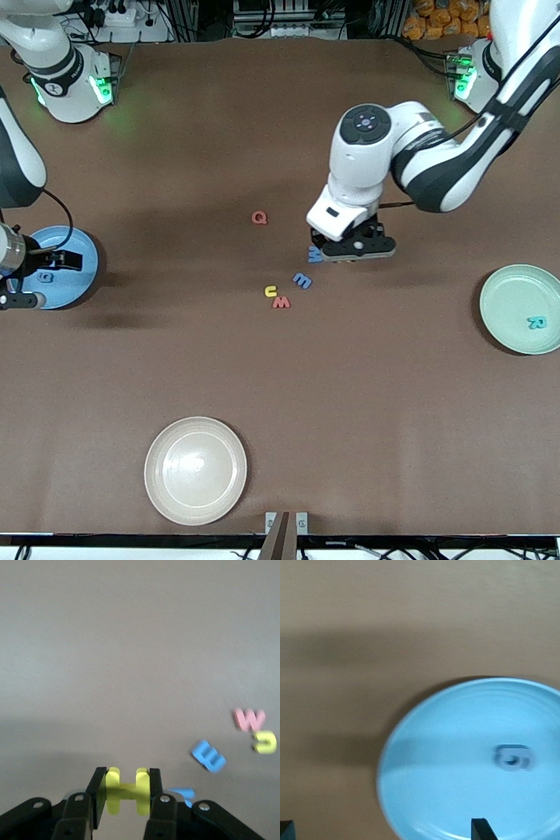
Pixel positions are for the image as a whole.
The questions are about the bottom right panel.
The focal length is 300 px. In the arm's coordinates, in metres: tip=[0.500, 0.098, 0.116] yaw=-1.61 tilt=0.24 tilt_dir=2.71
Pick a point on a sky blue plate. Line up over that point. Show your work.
Sky blue plate: at (448, 782)
Going straight down, the gripper lands at: (400, 745)
Error right in the image ≈ 0.044 m
Error up in the image ≈ -0.044 m
Image right, in the arm's axes = (cos(yaw), sin(yaw)) = (cos(-1.61), sin(-1.61)) = (-0.039, -0.999)
Image up, in the arm's axes = (-sin(yaw), cos(yaw)) = (0.999, -0.039)
Move = error right × image right + error up × image up = 0.044 × (-0.039, -0.999) + (-0.044) × (0.999, -0.039) = (-0.046, -0.042) m
New position = tip + move = (0.500, 0.098) + (-0.046, -0.042) = (0.454, 0.056) m
Distance to move = √((-0.046)² + (-0.042)²) = 0.062 m
Already lined up (within 0.02 m)? 0.062 ≥ 0.02, so no
